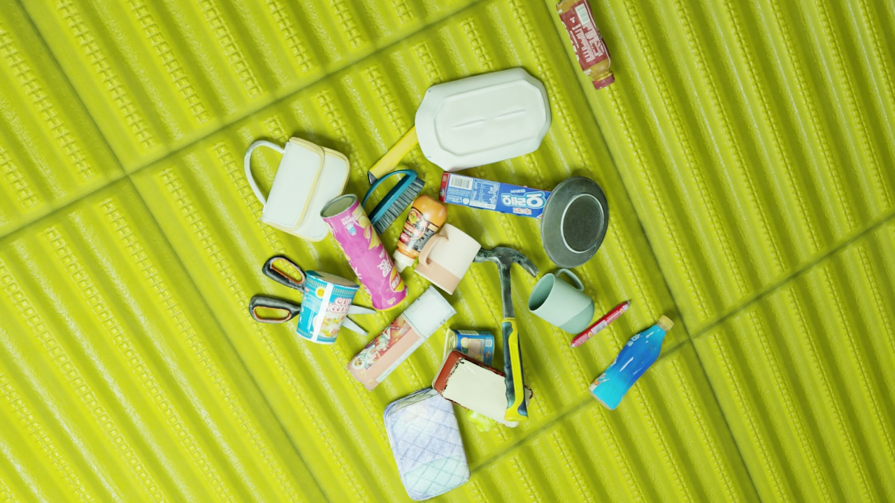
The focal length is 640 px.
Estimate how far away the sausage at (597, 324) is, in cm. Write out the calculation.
Opposite edges: (570, 346), (630, 302)
True size across the line of sight: about 15.1 cm
Size in pixels = sqrt((630 - 570)^2 + (346 - 302)^2) = 74 px
Depth = focal length * true size / size in pixels = 640 * 15.1 / 74 = 130.6 cm
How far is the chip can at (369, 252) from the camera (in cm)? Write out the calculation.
Opposite edges: (334, 198), (395, 306)
True size across the line of sight: about 21.5 cm
Size in pixels = sqrt((395 - 334)^2 + (306 - 198)^2) = 124 px
Depth = focal length * true size / size in pixels = 640 * 21.5 / 124 = 111.0 cm
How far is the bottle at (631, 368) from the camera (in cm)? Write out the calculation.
Opposite edges: (670, 319), (598, 401)
True size across the line of sight: about 22.0 cm
Size in pixels = sqrt((670 - 598)^2 + (401 - 319)^2) = 109 px
Depth = focal length * true size / size in pixels = 640 * 22.0 / 109 = 129.2 cm
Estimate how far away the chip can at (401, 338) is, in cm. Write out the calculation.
Opposite edges: (357, 379), (444, 298)
True size across the line of sight: about 22.0 cm
Size in pixels = sqrt((444 - 357)^2 + (379 - 298)^2) = 119 px
Depth = focal length * true size / size in pixels = 640 * 22.0 / 119 = 118.3 cm
